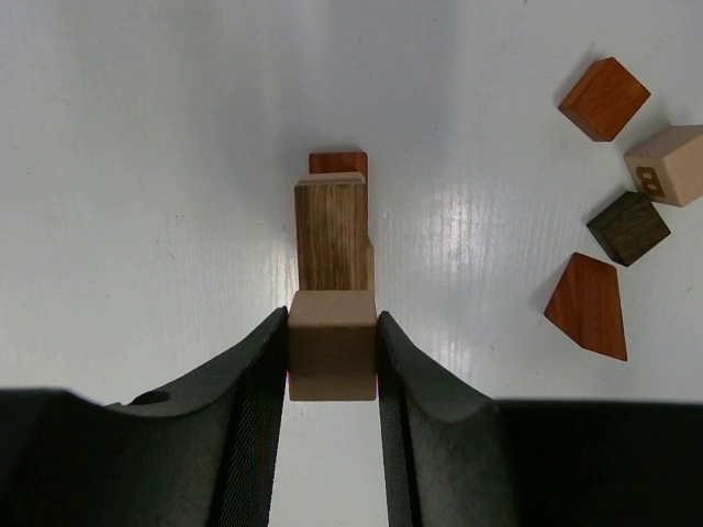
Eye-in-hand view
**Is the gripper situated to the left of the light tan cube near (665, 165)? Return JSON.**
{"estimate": true}

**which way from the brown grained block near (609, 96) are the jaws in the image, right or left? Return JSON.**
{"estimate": "left"}

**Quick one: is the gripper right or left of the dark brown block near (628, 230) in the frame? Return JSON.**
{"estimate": "left"}

